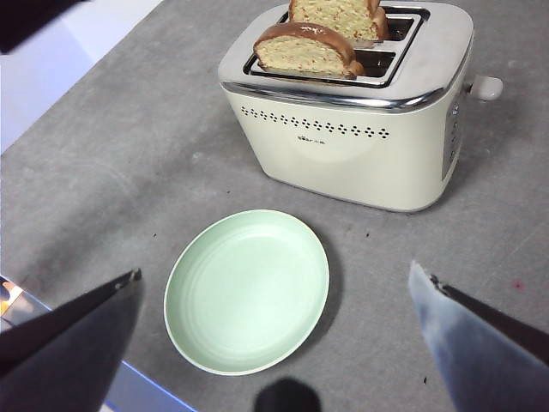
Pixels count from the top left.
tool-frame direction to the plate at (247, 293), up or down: down
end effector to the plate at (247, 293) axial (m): 0.274
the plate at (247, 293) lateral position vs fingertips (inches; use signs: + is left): 1.6
